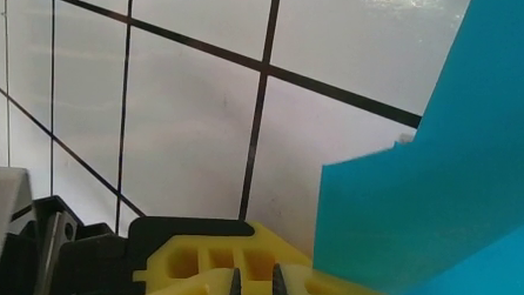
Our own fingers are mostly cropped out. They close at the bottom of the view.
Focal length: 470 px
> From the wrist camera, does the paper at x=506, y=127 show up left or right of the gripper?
Confirmed: right.
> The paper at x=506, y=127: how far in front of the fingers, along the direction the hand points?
The paper at x=506, y=127 is 0.030 m ahead.
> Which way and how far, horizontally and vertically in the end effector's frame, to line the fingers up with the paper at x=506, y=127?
Move 0.060 m to the right and 0.021 m up.
